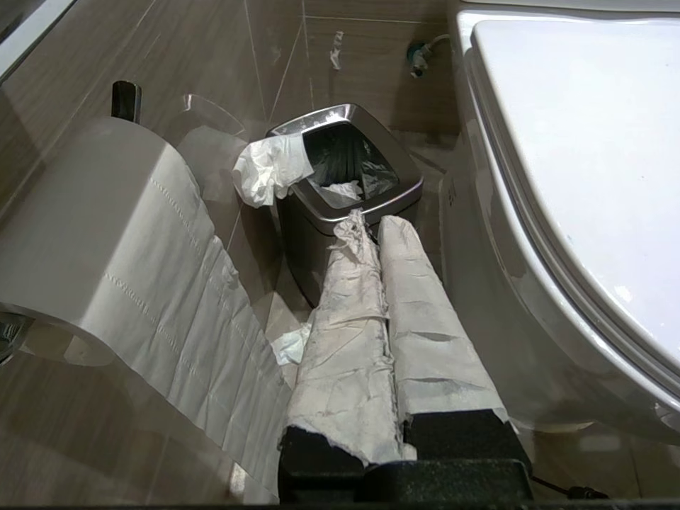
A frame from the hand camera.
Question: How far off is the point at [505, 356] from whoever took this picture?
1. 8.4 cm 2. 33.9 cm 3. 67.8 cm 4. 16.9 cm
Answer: 3

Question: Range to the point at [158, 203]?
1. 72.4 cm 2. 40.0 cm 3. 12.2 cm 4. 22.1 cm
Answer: 4

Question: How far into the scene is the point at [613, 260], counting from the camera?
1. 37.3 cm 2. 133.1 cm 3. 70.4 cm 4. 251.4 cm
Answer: 1

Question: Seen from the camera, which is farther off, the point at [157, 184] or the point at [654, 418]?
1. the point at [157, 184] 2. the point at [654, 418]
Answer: 2

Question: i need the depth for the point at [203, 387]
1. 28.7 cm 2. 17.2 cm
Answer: 1

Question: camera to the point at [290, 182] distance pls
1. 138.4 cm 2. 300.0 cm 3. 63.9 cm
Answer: 3

